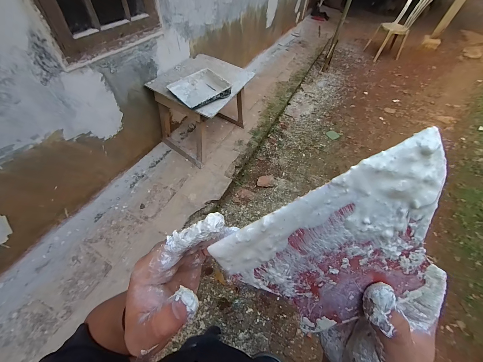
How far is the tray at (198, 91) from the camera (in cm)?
138.5
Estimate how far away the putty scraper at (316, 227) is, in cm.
11.6
